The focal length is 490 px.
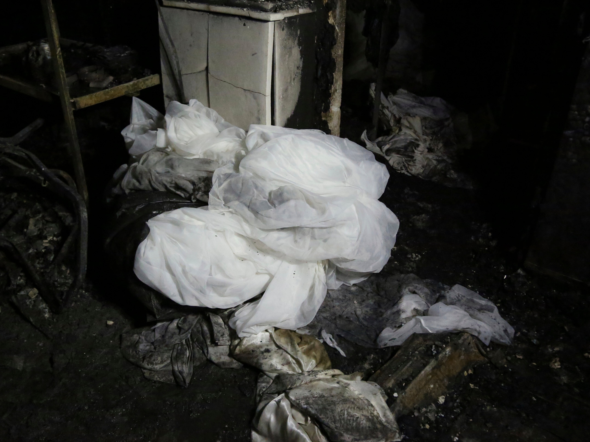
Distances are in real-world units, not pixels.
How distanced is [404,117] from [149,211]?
303cm

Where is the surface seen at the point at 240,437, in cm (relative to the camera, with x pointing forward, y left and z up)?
(222, 25, -99)

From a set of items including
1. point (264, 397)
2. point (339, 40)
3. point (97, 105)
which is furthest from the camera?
point (97, 105)

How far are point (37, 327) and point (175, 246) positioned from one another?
112 centimetres

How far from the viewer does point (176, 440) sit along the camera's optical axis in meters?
2.20

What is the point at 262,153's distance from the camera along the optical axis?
2.60 meters

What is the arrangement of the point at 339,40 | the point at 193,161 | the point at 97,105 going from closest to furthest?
the point at 193,161 < the point at 339,40 < the point at 97,105

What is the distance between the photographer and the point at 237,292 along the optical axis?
2468 mm

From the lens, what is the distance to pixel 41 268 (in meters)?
3.13

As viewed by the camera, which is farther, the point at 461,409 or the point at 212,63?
the point at 212,63

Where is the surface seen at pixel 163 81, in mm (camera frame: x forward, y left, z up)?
(3352, 916, 976)

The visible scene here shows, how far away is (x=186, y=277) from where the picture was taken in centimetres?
233

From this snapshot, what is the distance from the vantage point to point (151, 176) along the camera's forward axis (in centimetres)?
275

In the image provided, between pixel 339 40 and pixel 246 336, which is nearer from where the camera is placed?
pixel 246 336

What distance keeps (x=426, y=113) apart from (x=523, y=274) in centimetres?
216

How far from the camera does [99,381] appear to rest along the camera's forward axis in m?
2.45

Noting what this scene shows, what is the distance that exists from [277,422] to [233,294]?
0.65m

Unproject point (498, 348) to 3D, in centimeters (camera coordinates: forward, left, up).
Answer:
(268, -109, -68)

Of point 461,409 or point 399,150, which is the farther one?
point 399,150

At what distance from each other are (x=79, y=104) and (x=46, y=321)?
51.3 inches

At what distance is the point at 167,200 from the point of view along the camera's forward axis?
2.69 m

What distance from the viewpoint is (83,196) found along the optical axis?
3.22 meters

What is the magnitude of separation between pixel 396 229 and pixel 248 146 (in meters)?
0.98
